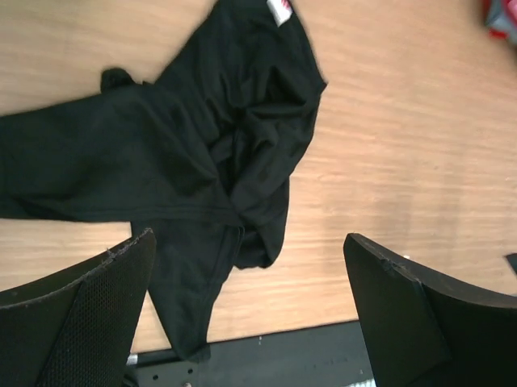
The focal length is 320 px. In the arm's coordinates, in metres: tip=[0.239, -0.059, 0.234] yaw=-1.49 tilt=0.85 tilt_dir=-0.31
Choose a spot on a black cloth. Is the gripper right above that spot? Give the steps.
Black cloth: at (189, 156)
Spot straight below the gripper: (178, 192)
Offset right in the image ≈ 0.008 m
Offset up in the image ≈ 0.037 m
Image right, in the arm's axes = (cos(yaw), sin(yaw)) = (cos(-1.49), sin(-1.49)) = (0.081, -0.997)
Image up, in the arm's axes = (-sin(yaw), cos(yaw)) = (0.997, 0.081)
Move = offset right × image right + offset up × image up = 0.008 × (0.081, -0.997) + 0.037 × (0.997, 0.081) = (0.038, -0.005) m
New position = tip + move = (0.239, -0.059) + (0.038, -0.005) = (0.277, -0.064) m
Length of the move = √(0.038² + (-0.005)²) = 0.038 m
Lined up (within 0.02 m)? 0.038 ≥ 0.02, so no
